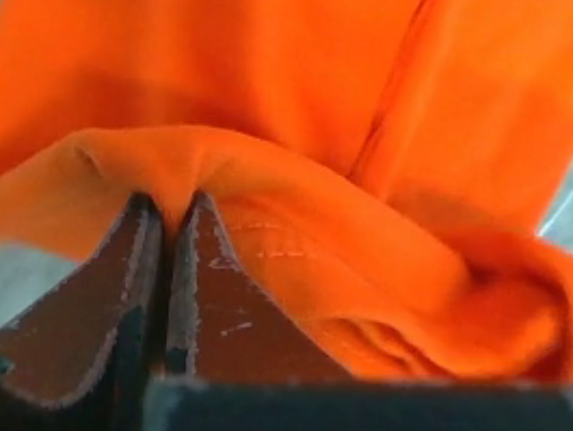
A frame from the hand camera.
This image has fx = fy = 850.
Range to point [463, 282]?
206 millimetres

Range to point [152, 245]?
115 millimetres

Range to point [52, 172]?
175 millimetres

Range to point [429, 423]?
34 millimetres

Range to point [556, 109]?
292 millimetres

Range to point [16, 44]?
196 millimetres

